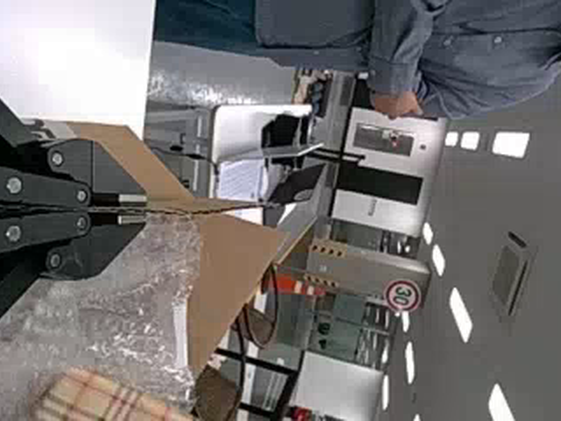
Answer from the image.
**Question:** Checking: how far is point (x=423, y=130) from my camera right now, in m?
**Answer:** Approx. 9.323 m.

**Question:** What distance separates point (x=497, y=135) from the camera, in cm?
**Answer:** Approx. 525.0 cm.

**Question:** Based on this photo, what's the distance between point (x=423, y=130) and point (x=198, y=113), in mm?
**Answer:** Approx. 8317 mm.

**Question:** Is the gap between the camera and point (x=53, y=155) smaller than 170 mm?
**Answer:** Yes.

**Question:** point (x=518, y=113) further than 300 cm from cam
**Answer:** Yes.

